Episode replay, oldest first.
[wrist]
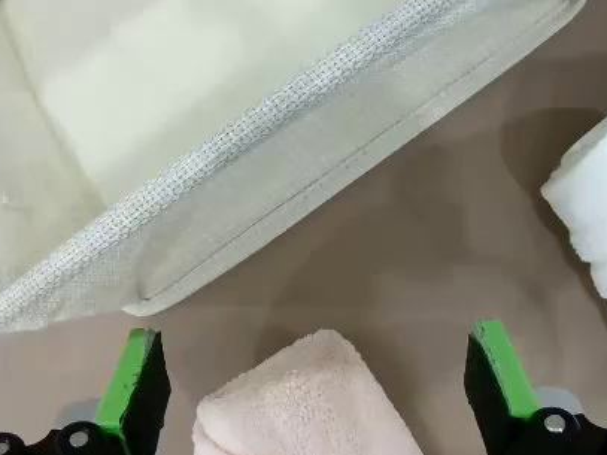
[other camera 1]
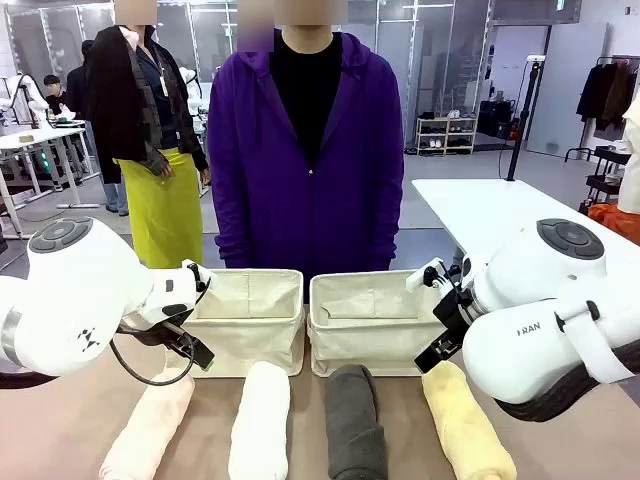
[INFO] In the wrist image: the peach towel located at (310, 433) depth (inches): 7.0
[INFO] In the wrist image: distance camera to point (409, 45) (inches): 4.7
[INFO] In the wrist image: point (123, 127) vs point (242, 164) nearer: point (242, 164)
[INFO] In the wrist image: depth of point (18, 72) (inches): 10.2
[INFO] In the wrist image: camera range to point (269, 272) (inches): 9.8
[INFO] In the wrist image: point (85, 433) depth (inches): 3.8
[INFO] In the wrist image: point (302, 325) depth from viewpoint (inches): 9.6
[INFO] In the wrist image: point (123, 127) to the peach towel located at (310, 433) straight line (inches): 6.6
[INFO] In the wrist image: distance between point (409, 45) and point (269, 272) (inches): 5.8
